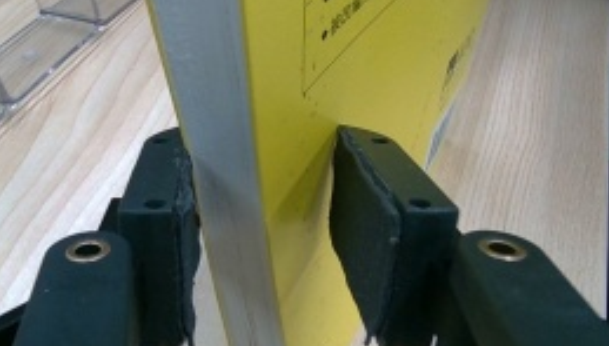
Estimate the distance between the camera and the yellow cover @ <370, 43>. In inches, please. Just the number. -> 4
